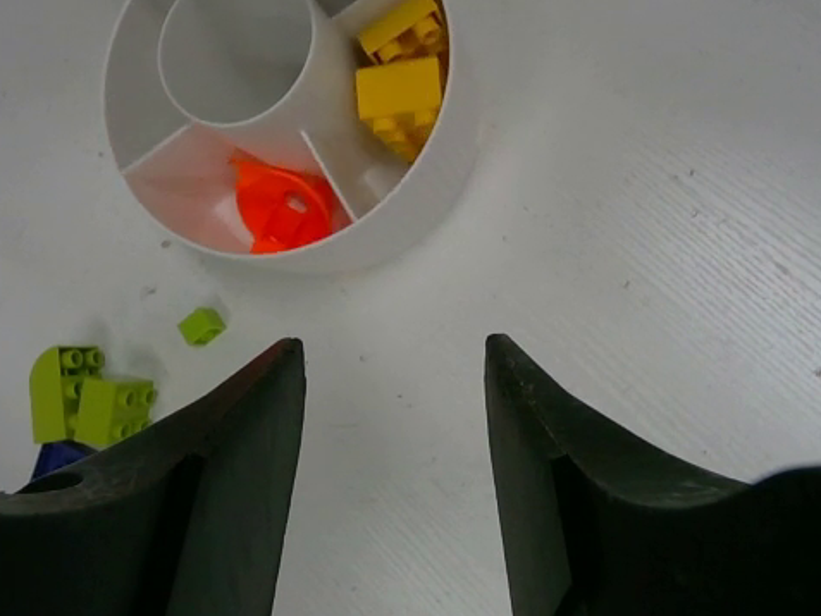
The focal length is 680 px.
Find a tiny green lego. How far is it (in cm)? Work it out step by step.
Pixel: (202, 326)
Opposite edges: (184, 339), (217, 314)
Span in pixels = sqrt((217 - 184)^2 + (339 - 314)^2) = 41 px
True span: about 2.0 cm
Distance = focal length * true span / span in pixels = 680 * 2.0 / 41 = 33.2 cm
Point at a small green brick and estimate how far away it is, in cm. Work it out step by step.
Pixel: (114, 412)
Opposite edges: (79, 411), (149, 414)
Span in pixels = sqrt((149 - 79)^2 + (414 - 411)^2) = 70 px
True span: about 3.3 cm
Distance = focal length * true span / span in pixels = 680 * 3.3 / 70 = 32.1 cm
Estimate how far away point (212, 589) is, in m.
0.083
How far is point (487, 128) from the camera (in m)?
0.331
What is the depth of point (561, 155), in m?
0.321
